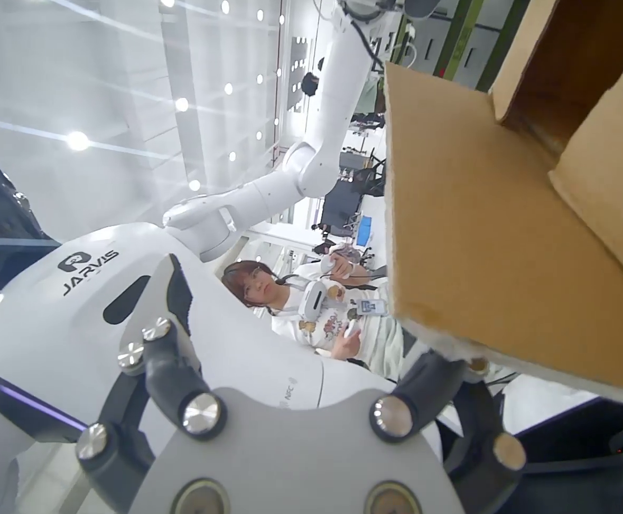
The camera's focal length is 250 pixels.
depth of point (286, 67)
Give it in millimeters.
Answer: Roughly 5783 millimeters from the viewpoint.
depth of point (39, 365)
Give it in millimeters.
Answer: Roughly 226 millimeters from the viewpoint.
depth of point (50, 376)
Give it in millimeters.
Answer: Roughly 230 millimeters from the viewpoint.
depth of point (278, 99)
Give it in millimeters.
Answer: Roughly 6166 millimeters from the viewpoint.
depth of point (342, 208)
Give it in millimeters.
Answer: Roughly 5046 millimeters from the viewpoint.
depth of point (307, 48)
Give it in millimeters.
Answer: Roughly 5532 millimeters from the viewpoint.
